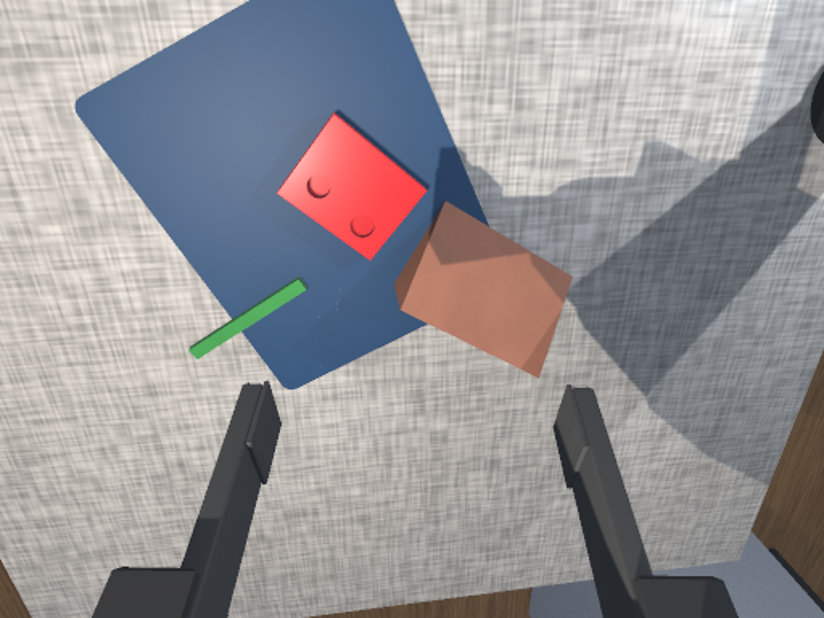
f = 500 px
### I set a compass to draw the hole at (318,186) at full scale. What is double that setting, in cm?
1.7

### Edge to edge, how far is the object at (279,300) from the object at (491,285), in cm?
7.1

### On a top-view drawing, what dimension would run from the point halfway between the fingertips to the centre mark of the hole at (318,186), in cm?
3.6

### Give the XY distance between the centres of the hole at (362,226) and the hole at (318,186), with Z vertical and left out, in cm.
4.3

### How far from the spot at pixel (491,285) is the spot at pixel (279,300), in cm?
17.1

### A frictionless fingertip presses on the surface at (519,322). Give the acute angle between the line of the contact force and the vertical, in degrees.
32

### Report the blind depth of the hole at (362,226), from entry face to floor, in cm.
0.7

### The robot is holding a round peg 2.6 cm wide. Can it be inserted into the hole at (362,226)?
Nope.

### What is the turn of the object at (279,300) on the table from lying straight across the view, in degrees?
32

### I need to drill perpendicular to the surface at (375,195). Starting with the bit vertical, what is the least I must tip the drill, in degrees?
0

